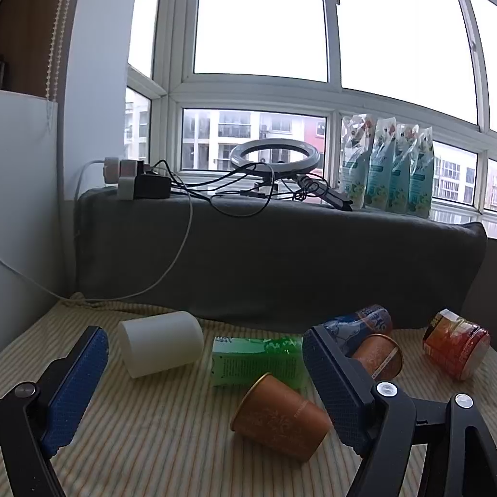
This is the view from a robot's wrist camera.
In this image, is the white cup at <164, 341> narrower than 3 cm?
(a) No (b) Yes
a
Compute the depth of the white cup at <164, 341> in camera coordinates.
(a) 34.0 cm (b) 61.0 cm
a
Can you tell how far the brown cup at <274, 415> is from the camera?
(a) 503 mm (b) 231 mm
b
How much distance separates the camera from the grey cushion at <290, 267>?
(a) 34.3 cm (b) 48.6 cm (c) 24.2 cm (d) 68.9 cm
b
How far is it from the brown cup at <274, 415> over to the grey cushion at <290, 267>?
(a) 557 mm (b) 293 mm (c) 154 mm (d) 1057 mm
b
